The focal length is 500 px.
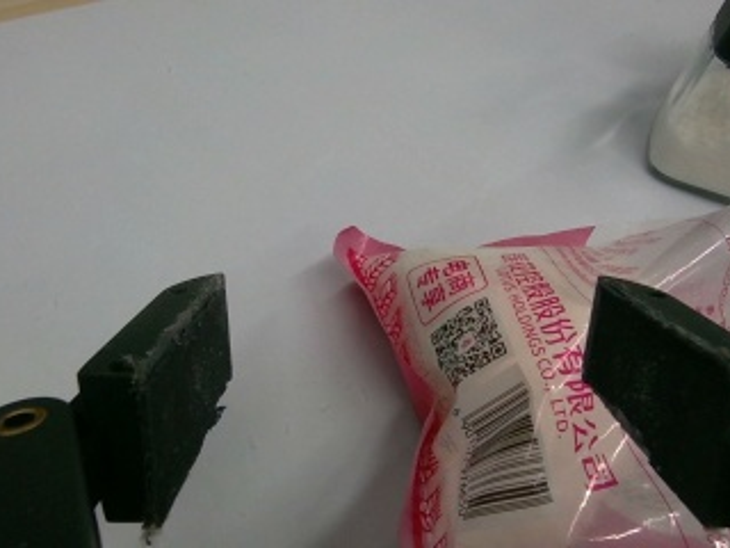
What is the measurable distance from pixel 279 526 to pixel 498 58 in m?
0.334

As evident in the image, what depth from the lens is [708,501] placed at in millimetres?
67

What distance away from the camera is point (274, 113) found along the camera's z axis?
28.7 centimetres

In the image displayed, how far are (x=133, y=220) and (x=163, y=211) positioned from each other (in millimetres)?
13

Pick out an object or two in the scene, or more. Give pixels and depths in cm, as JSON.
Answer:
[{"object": "bag", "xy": [521, 377], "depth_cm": 11.6}]

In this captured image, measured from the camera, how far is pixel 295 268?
212 mm

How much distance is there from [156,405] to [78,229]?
0.589 ft

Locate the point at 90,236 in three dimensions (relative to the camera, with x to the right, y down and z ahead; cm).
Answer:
(-11.8, -1.6, 21.2)

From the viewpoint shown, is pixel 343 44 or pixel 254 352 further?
pixel 343 44

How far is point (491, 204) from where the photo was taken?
9.90 inches

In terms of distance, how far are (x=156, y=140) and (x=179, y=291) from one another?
0.202 meters

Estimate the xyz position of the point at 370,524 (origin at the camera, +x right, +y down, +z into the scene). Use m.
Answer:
(0.002, 0.077, 0.152)

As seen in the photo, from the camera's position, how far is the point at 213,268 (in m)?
0.209

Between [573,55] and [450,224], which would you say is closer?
[450,224]

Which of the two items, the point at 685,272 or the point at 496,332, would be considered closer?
the point at 496,332

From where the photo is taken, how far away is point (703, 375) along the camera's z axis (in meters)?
0.068

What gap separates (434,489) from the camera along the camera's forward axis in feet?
0.391

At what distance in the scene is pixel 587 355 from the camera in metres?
0.099
